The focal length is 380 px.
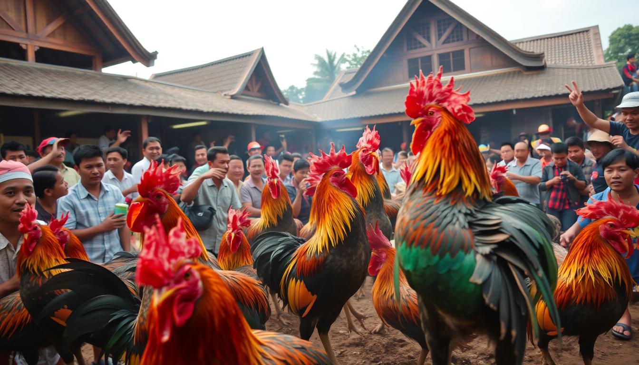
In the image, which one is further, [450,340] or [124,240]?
[124,240]

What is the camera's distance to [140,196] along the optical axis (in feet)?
8.37

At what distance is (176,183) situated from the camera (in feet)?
9.09

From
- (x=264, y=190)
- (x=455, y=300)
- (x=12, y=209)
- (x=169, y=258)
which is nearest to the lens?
(x=169, y=258)

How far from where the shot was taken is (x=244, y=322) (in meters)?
1.58

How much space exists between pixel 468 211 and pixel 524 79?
52.9 feet

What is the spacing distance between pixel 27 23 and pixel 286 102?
10859mm

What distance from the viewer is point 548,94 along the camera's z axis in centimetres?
1298

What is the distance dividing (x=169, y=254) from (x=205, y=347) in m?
0.39

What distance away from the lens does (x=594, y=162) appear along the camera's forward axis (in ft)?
21.5

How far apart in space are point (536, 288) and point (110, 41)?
47.3 feet

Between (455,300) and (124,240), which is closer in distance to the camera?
(455,300)

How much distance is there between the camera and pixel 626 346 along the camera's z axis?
378 centimetres

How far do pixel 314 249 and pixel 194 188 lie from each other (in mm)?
2040

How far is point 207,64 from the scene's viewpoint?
21188mm

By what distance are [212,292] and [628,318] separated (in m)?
4.61

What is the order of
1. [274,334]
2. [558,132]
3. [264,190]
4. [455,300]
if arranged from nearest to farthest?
1. [455,300]
2. [274,334]
3. [264,190]
4. [558,132]

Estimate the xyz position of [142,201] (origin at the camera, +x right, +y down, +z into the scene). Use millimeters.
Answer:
(-1183, 129, 2514)

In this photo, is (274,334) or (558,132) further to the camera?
(558,132)

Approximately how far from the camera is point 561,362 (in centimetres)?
357

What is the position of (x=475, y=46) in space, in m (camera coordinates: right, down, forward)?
(7.09, -6.20, 17.08)

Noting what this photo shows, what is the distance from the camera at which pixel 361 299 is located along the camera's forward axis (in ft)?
18.4

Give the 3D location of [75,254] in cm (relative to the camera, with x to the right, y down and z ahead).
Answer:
(-215, 63, 331)
